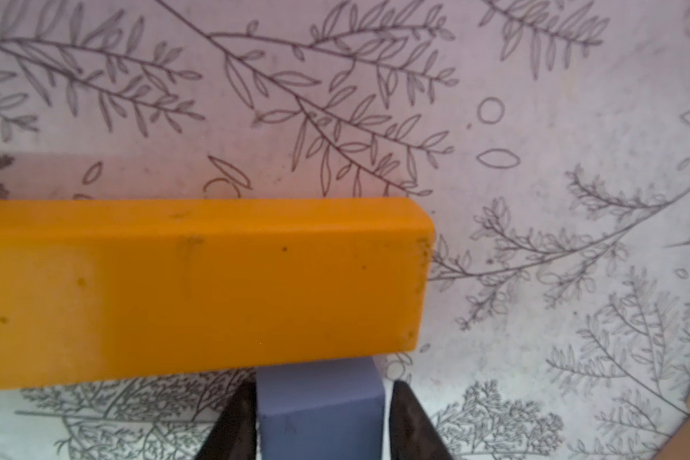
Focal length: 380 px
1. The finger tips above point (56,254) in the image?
no
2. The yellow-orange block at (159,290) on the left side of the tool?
yes
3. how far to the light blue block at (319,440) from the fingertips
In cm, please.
1.4
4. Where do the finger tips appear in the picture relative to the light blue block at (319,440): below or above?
above
